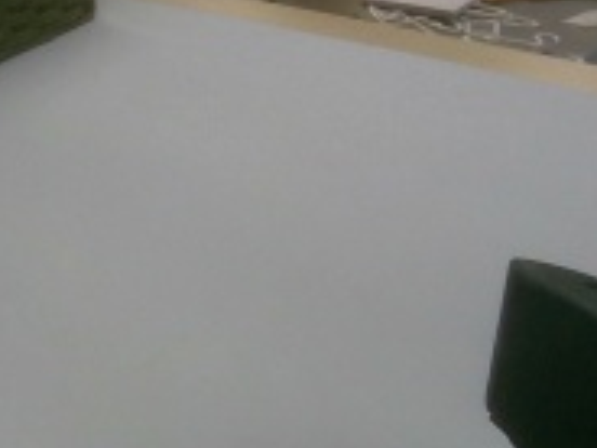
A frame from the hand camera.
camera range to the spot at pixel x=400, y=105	0.44 meters
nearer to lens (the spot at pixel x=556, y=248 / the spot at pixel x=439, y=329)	the spot at pixel x=439, y=329
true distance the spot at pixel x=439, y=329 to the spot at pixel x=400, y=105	0.19 meters
